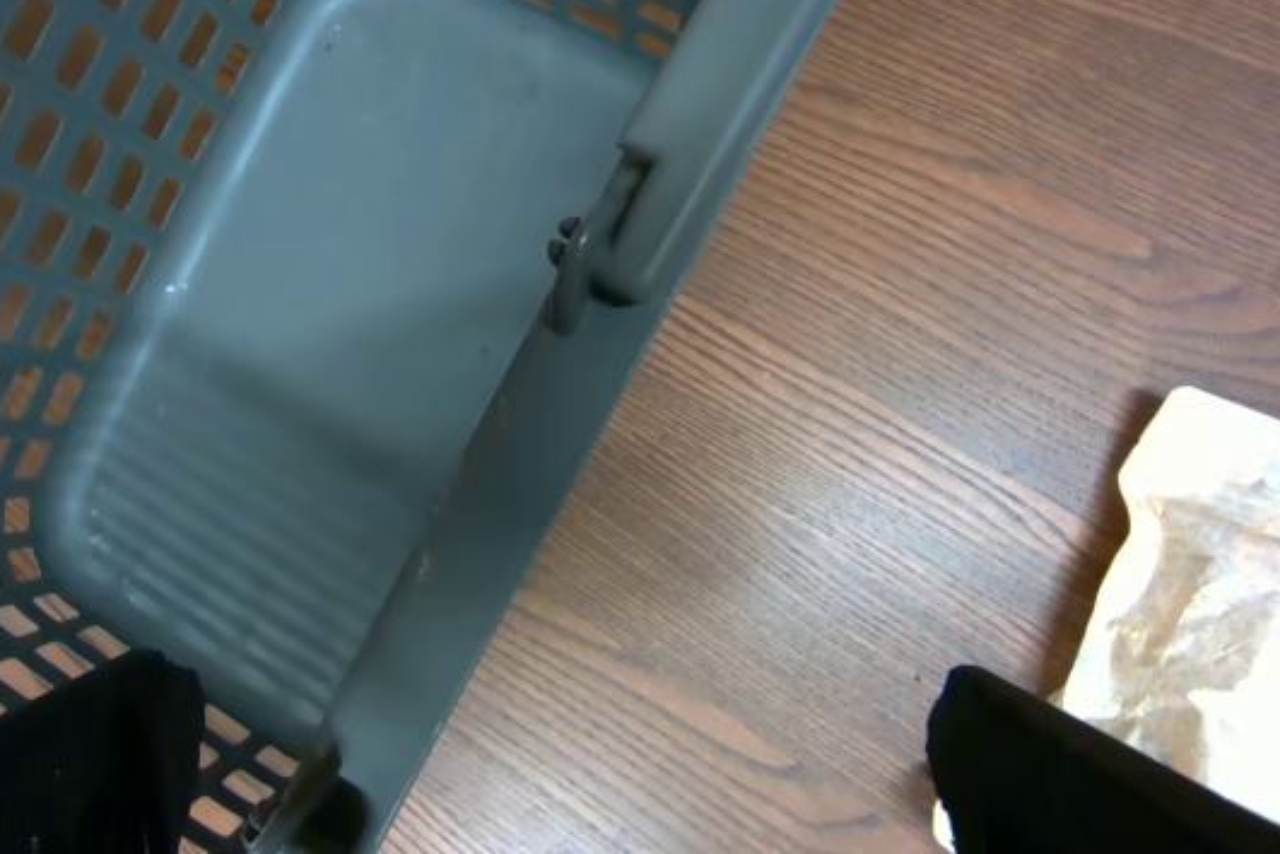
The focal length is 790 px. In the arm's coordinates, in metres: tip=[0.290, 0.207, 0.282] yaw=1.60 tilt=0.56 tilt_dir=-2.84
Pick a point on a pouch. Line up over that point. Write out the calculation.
Pouch: pixel (1218, 587)
Going straight down, the gripper lands at: (653, 540)
Offset right in the image: about 0.221 m
Offset up in the image: about -0.011 m
Image right, in the arm's axes = (cos(yaw), sin(yaw)) = (cos(1.60), sin(1.60)) = (-0.029, 1.000)
Image up, in the arm's axes = (-sin(yaw), cos(yaw)) = (-1.000, -0.029)
Move = offset right * image right + offset up * image up = 0.221 * (-0.029, 1.000) + (-0.011) * (-1.000, -0.029) = (0.005, 0.221) m
Target = tip + move = (0.290, 0.207) + (0.005, 0.221) = (0.295, 0.428) m
Distance to move = sqrt(0.005^2 + 0.221^2) = 0.221 m
Already lined up (within 0.02 m)? 0.221 >= 0.02, so no
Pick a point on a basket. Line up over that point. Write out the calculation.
Basket: pixel (266, 348)
Going straight down, the gripper lands at: (653, 540)
Offset right in the image: about -0.192 m
Offset up in the image: about 0.094 m
Image right, in the arm's axes = (cos(yaw), sin(yaw)) = (cos(1.60), sin(1.60)) = (-0.029, 1.000)
Image up, in the arm's axes = (-sin(yaw), cos(yaw)) = (-1.000, -0.029)
Move = offset right * image right + offset up * image up = -0.192 * (-0.029, 1.000) + 0.094 * (-1.000, -0.029) = (-0.088, -0.195) m
Target = tip + move = (0.290, 0.207) + (-0.088, -0.195) = (0.202, 0.012) m
Distance to move = sqrt((-0.088)^2 + (-0.195)^2) = 0.214 m
Already lined up (within 0.02 m)? 0.214 >= 0.02, so no
